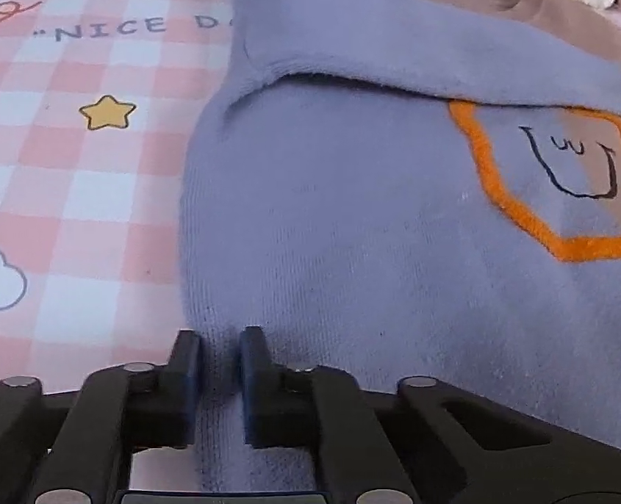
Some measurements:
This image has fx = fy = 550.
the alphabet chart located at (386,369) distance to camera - not in frame
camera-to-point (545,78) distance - 0.307 m
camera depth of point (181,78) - 0.259 m
